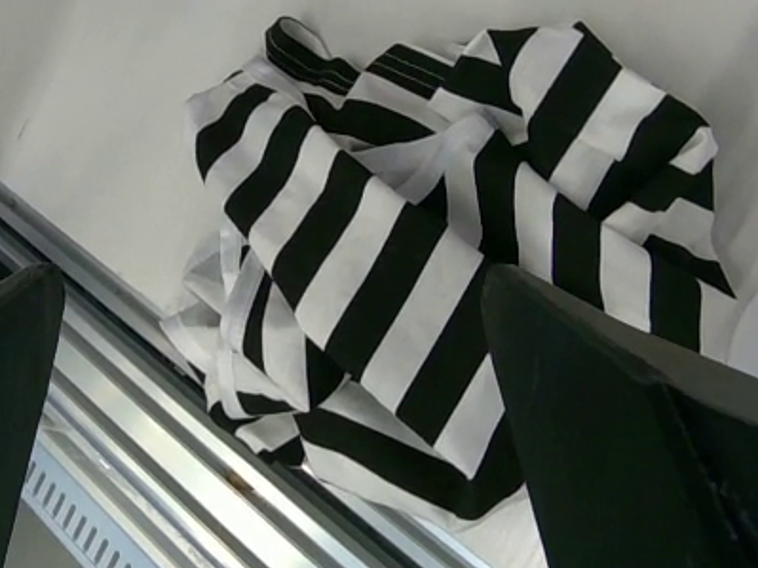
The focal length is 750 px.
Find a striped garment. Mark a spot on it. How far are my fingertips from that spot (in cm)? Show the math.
Where the fingertips would meet: at (270, 284), depth ≈ 14.9 cm
Striped garment: at (371, 187), depth ≈ 32.2 cm
Forward = object depth − fingertip depth = 32.2 − 14.9 = 17.3 cm
Right of the fingertips ≈ 4.2 cm
Down from the fingertips ≈ -1.9 cm
Distance = √(forward² + right² + down²) = √(17.3² + 4.2² + (-1.9)²) = 17.9 cm
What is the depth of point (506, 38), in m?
0.313
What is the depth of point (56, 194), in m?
0.515
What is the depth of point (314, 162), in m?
0.340
